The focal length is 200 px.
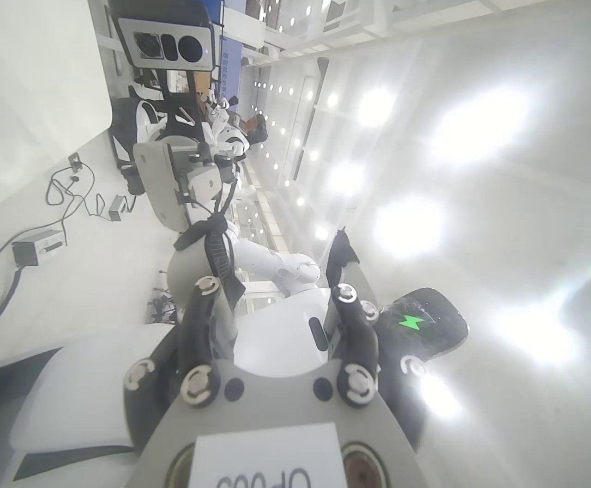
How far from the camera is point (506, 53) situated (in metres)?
2.680

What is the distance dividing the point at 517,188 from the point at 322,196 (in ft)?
12.075

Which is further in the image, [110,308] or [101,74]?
[110,308]

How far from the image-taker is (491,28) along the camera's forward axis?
2812 mm

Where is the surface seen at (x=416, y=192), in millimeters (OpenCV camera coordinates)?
(2322, -878, 3621)

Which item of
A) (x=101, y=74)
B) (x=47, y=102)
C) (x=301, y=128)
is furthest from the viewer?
(x=301, y=128)

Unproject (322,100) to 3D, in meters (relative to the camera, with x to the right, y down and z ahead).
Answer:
(1.064, -3.930, 5.725)

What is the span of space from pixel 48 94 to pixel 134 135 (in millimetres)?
1979

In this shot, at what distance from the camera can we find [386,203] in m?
4.082

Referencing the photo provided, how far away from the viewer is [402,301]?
0.584 m

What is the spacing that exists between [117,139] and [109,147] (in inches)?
4.20

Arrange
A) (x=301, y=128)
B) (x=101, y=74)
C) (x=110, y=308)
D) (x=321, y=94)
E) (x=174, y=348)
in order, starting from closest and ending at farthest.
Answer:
(x=174, y=348) < (x=101, y=74) < (x=110, y=308) < (x=321, y=94) < (x=301, y=128)

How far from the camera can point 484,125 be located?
2.865 m

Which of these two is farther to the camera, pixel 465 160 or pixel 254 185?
pixel 254 185

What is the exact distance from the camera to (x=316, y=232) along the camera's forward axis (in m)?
5.886

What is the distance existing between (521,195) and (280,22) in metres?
7.311

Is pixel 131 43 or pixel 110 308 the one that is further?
pixel 110 308

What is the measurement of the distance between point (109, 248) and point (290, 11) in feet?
25.191

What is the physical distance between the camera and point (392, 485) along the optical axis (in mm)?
44

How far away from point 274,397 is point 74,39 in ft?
2.297

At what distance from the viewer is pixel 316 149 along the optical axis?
5917 millimetres

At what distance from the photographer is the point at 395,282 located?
3.920 m

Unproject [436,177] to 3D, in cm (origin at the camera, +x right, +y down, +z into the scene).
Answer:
(248.3, -106.2, 335.6)
